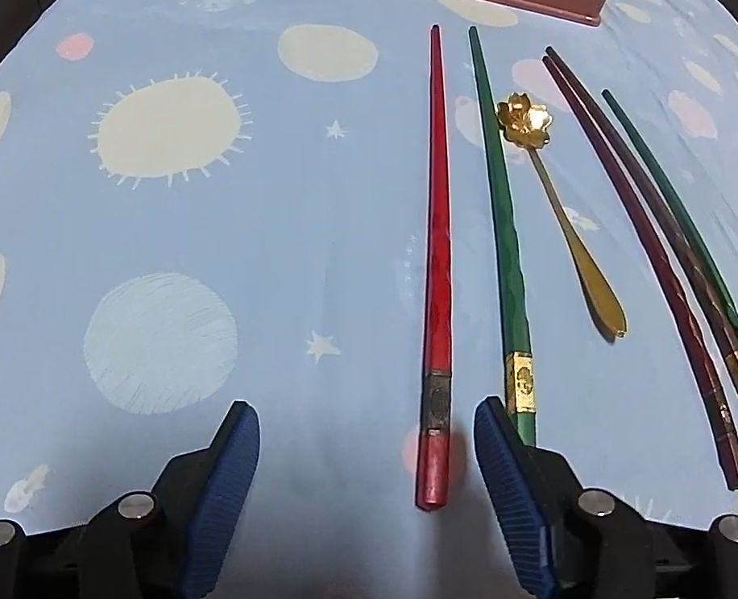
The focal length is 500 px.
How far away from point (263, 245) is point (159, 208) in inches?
1.64

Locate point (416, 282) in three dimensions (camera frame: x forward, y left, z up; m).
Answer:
(0.161, -0.015, 0.005)

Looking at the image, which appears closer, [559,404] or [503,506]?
[503,506]

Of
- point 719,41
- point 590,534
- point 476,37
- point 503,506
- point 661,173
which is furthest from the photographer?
point 719,41

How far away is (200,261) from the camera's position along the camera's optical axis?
15.3cm

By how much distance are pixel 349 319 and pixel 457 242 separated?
1.96 inches

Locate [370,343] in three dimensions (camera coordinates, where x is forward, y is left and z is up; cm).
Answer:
(14.8, 0.0, -1.3)

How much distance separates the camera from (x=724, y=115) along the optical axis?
10.53 inches

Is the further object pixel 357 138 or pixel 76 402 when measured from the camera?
pixel 357 138

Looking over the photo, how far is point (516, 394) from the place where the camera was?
0.142 meters

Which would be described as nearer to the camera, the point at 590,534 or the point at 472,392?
the point at 590,534

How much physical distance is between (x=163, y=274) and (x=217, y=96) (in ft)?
0.297

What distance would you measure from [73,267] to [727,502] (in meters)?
0.243

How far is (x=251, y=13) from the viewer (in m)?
0.228

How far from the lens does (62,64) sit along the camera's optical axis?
0.628ft

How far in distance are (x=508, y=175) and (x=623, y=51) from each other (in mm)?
189

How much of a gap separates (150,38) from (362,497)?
22.9 centimetres

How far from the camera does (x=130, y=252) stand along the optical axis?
0.151 meters

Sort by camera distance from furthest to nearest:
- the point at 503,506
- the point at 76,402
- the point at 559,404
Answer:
the point at 559,404
the point at 76,402
the point at 503,506

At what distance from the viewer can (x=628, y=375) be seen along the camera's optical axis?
0.155 metres

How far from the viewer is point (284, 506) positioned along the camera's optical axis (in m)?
0.121

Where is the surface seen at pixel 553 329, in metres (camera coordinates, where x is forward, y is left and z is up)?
(0.160, -0.062, -0.011)

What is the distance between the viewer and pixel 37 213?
152 millimetres
